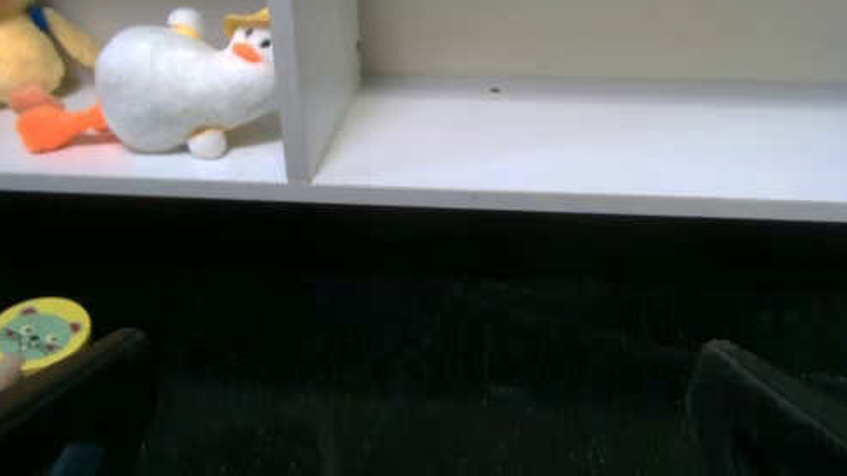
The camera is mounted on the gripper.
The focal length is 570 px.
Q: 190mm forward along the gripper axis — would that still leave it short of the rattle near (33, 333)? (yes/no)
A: no
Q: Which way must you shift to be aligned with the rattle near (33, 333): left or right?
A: left
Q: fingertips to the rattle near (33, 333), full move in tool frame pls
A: 217mm left, 150mm down, 151mm forward
